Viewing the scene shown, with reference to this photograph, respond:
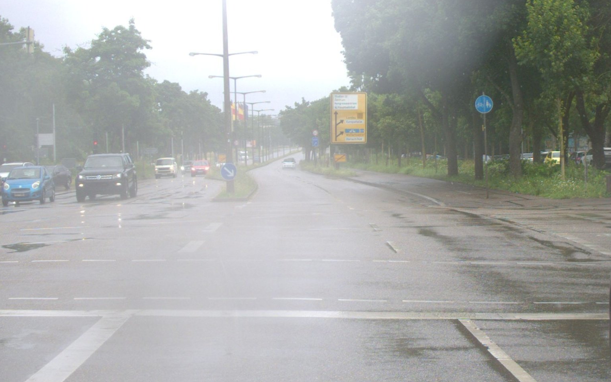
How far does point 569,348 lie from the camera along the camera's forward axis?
11328 millimetres

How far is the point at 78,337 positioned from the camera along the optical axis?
38.5ft

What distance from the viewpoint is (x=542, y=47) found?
151 feet

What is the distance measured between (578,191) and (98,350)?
34565mm

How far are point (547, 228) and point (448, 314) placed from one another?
13764mm

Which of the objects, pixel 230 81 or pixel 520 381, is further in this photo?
pixel 230 81

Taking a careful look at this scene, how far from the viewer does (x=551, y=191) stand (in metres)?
46.5

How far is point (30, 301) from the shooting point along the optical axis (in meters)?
14.6

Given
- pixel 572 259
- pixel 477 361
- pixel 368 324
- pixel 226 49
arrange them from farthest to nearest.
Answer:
1. pixel 226 49
2. pixel 572 259
3. pixel 368 324
4. pixel 477 361

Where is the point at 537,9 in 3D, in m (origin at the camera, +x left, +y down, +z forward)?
(-8.73, -6.81, 51.49)

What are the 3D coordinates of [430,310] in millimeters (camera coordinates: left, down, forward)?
(-1280, 1220, 14059)

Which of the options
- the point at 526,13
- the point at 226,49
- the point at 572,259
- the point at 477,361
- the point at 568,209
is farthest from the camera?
the point at 526,13

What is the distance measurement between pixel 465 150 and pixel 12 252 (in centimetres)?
5462

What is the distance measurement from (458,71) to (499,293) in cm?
3988

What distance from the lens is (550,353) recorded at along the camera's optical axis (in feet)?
36.5

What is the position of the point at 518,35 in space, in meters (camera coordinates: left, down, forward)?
(-8.07, -5.88, 51.83)

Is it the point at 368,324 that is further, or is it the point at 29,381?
the point at 368,324

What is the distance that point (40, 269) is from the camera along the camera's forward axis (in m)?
18.6

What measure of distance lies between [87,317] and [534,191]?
37.6 meters

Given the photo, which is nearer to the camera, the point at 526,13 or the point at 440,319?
the point at 440,319

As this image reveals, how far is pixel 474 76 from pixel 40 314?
5255cm

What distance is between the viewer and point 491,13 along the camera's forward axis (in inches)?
2058

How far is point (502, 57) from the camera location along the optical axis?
5714cm
